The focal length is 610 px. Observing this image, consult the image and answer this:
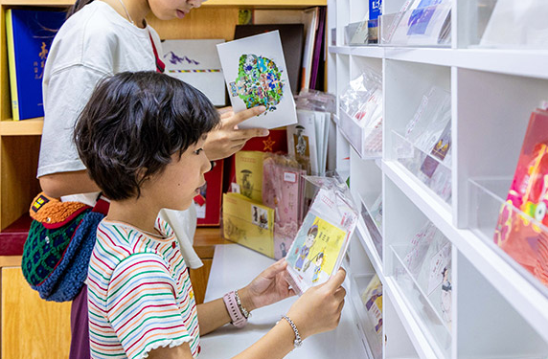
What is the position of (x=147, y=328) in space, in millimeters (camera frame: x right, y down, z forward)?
(-218, 257, 1085)

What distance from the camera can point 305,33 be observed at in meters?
2.47

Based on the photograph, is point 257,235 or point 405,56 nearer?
point 405,56

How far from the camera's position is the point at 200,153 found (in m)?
1.28

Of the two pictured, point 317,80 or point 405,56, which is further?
point 317,80

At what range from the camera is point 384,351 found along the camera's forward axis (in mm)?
1209

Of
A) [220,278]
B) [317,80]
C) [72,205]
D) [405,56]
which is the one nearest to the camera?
[405,56]

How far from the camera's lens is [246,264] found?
211cm

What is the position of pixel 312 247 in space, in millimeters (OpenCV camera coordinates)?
(90, 155, 1400)

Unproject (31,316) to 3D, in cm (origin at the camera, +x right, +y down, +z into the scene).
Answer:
(-87, 49, 230)

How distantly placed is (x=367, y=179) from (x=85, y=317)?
82cm

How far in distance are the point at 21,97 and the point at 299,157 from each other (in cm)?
102

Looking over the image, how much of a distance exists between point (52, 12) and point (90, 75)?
39.5 inches

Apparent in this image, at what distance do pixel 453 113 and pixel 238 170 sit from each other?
1.72 metres

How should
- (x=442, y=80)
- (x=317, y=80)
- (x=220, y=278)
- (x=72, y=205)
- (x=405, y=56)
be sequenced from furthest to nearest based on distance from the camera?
(x=317, y=80) > (x=220, y=278) > (x=72, y=205) > (x=442, y=80) > (x=405, y=56)

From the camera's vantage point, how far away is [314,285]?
4.37 feet

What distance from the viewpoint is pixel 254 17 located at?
2.55m

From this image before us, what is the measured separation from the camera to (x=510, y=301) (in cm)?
56

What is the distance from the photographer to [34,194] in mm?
2575

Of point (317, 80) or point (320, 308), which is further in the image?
point (317, 80)

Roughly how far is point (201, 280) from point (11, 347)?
710mm

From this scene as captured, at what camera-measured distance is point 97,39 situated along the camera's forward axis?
153 cm

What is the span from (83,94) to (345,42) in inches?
28.0
